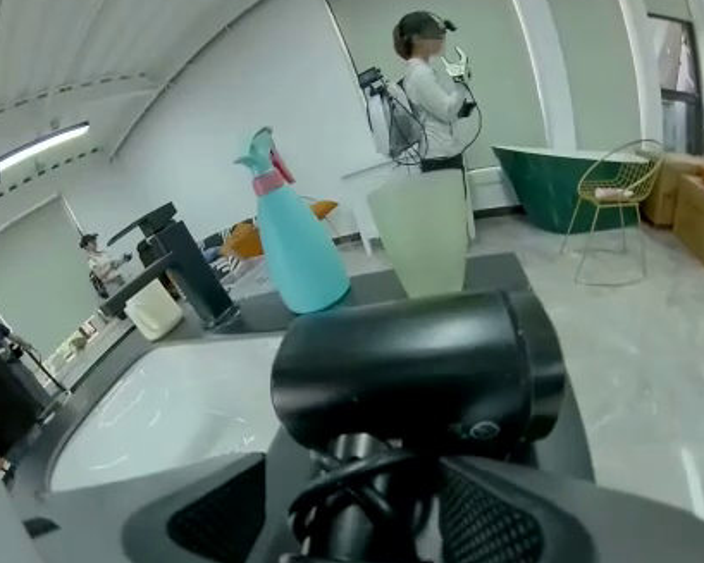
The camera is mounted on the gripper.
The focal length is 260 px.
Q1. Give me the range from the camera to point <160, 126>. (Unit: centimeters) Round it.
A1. 277 centimeters or so.

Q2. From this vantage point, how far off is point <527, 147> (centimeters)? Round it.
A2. Depth: 194 centimeters.

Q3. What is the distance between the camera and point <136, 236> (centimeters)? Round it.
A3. 357 centimeters, roughly.

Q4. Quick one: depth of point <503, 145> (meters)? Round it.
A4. Roughly 2.01 meters.

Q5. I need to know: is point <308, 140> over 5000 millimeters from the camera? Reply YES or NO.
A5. NO.

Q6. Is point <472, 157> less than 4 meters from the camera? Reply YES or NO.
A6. YES.

